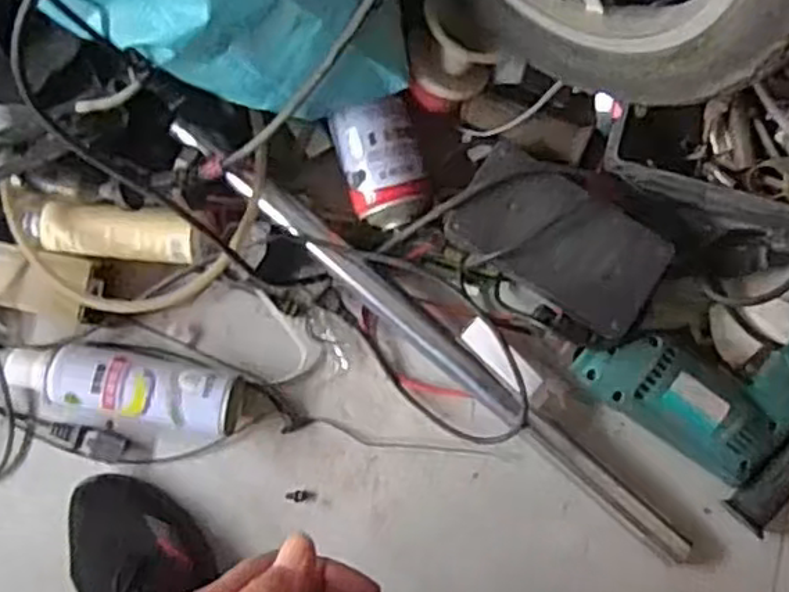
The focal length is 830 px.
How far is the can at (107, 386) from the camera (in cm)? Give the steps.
Edges: (5, 379), (240, 407)
Physical span ≈ 19.5 cm
Apparent span = √((240 − 5)² + (407 − 379)²) = 237 px
Distance from the camera = focal length × physical span / apparent span = 830 × 19.5 / 237 = 68.3 cm
